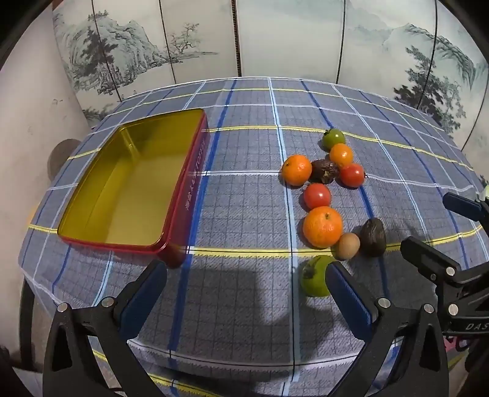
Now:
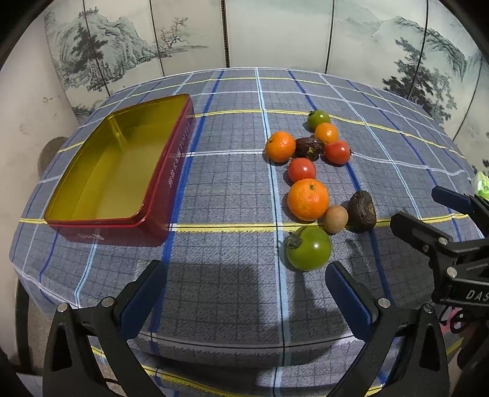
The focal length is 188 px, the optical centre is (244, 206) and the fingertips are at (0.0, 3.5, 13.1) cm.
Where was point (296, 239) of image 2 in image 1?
[310, 270]
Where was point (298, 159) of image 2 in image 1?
[314, 184]
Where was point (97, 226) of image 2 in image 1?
[115, 249]
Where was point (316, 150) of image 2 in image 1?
[332, 174]
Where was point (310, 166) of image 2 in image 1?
[325, 193]
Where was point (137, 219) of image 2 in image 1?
[157, 247]
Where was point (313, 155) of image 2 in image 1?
[328, 179]
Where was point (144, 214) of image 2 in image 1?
[164, 242]
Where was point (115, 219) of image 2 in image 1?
[135, 245]
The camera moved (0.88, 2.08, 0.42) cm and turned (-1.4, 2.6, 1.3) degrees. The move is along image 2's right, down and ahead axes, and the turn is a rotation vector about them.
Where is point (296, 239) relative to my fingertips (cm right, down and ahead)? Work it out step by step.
Same point in image 1: (310, 270)
Lens distortion: too large to triangulate
Estimated depth ≈ 13.5 cm
Right of the camera = (x - centre x) * depth / focal length = (296 - 244) * 13.5 / 188 = 3.7 cm
Down from the camera = (y - centre y) * depth / focal length = (239 - 206) * 13.5 / 188 = 2.4 cm
Offset = (right, down, depth) - fingertips = (3.7, 2.4, 13.5) - (0.0, 3.5, 13.1) = (3.7, -1.1, 0.4) cm
Between the fingers? maybe
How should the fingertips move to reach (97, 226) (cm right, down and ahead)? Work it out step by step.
Same point in image 1: (115, 249)
Lens distortion: too large to triangulate
Estimated depth ≈ 13.0 cm
Right of the camera ≈ -13.3 cm
Down from the camera ≈ 1.8 cm
Offset = (right, down, depth) - fingertips = (-13.3, 1.8, 13.0) - (0.0, 3.5, 13.1) = (-13.3, -1.7, -0.1) cm
Between the fingers? no
